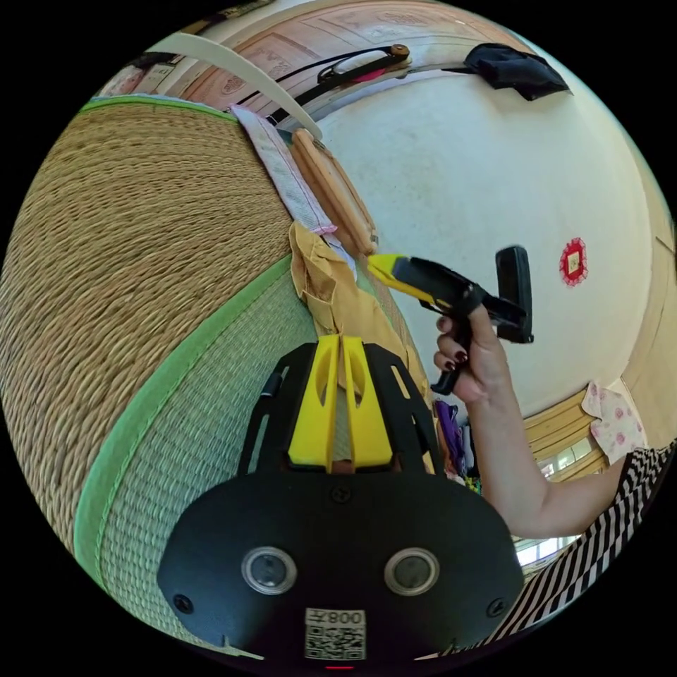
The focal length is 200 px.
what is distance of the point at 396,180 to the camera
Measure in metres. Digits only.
0.813
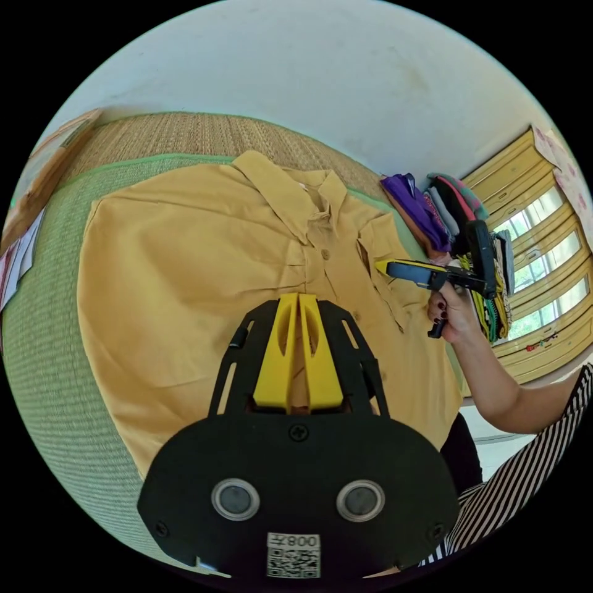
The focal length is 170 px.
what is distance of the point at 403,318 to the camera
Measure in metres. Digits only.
0.351
